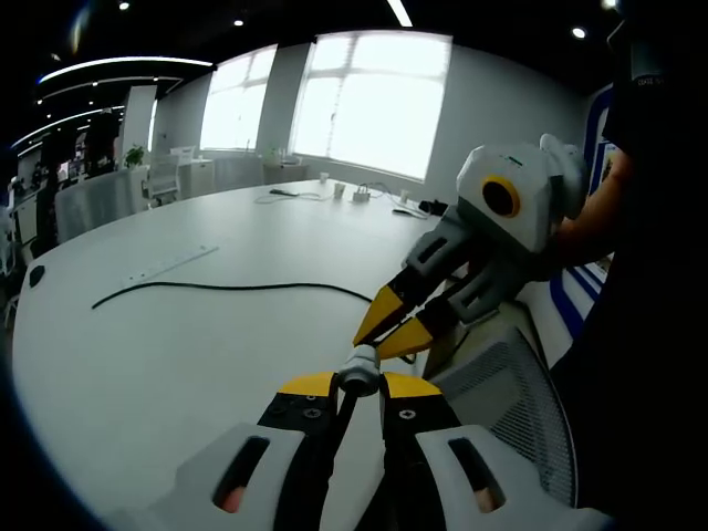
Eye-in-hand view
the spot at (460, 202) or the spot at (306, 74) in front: the spot at (460, 202)
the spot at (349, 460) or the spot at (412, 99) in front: the spot at (349, 460)
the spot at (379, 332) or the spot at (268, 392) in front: the spot at (379, 332)
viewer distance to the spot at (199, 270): 46 centimetres
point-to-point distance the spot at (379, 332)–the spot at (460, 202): 11 centimetres
